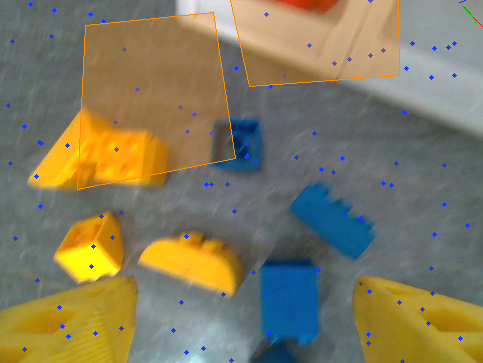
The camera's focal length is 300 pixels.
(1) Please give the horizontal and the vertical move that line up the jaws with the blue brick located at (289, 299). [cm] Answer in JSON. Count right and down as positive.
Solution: {"right_cm": 2.5, "down_cm": 6.2}
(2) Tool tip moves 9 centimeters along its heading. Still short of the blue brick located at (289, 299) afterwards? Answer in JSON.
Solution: {"result": false}
